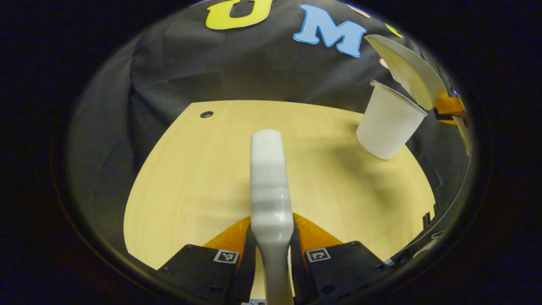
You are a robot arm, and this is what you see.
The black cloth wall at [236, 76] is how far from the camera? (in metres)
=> 0.519 m
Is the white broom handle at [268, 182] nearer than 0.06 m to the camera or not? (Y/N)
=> N
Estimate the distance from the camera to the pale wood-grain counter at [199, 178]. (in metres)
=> 0.305 m
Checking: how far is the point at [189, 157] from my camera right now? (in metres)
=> 0.350 m
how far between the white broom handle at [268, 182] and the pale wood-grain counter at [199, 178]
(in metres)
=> 0.263 m
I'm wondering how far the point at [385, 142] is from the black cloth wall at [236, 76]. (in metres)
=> 0.720 m
